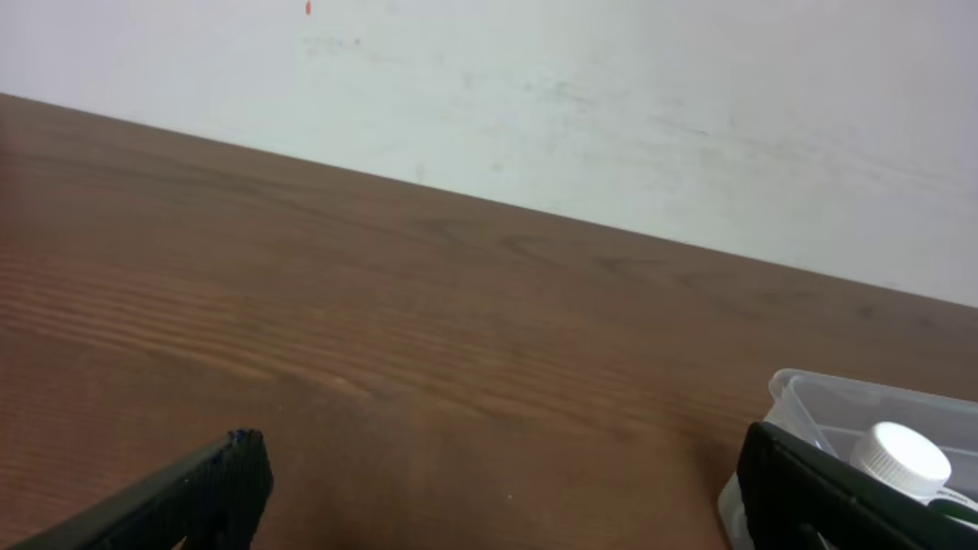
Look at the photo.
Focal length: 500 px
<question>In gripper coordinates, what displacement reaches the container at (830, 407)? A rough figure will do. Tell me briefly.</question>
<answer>Move the gripper 19cm to the right, 12cm down and 15cm forward.</answer>
